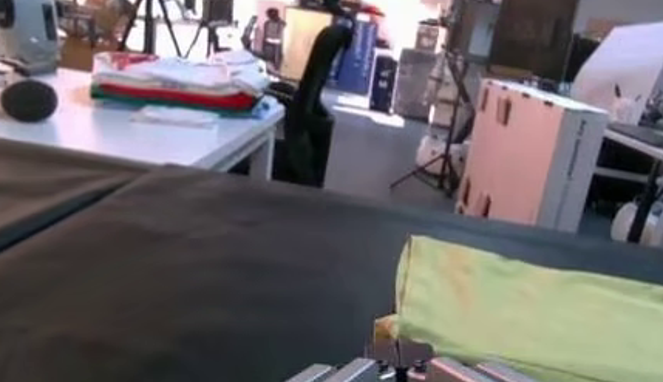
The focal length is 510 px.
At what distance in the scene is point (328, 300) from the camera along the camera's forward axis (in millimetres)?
371

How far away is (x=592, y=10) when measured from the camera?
700.3 cm

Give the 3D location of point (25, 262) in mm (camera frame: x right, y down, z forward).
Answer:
(-212, 50, 369)

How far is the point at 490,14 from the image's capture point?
2893 millimetres

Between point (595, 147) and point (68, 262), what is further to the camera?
point (595, 147)

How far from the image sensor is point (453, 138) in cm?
403.5

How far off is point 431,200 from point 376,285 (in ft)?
9.815

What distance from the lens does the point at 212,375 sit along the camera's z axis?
11.02 inches

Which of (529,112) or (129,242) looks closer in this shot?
(129,242)

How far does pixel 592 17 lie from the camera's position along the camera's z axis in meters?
7.058

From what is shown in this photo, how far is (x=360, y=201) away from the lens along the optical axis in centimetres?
58.2

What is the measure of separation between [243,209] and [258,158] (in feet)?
2.172

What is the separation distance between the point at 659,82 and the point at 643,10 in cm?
618.4

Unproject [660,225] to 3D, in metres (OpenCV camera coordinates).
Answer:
(0.994, 0.100, 1.441)

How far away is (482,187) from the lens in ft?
5.411

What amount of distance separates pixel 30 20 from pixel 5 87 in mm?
1991

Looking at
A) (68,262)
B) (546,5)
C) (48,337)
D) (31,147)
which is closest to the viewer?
(48,337)

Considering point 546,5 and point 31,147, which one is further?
point 546,5

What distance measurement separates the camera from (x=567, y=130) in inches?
45.12

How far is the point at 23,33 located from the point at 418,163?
267.4 cm

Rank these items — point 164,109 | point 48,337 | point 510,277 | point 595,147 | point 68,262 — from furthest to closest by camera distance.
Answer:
point 595,147
point 164,109
point 510,277
point 68,262
point 48,337

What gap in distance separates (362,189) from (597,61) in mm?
1568

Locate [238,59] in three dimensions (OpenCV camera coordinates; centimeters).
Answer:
(-18.4, -26.2, 106.6)
